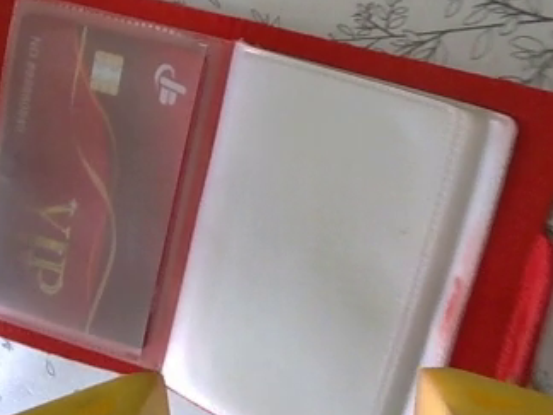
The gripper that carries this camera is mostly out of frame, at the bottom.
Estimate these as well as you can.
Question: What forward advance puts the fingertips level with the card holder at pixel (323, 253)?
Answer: Around 70 millimeters.

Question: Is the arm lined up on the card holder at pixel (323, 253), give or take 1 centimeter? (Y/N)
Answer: N.

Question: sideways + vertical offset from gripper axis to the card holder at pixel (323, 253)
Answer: Right 9 millimeters and down 22 millimeters.

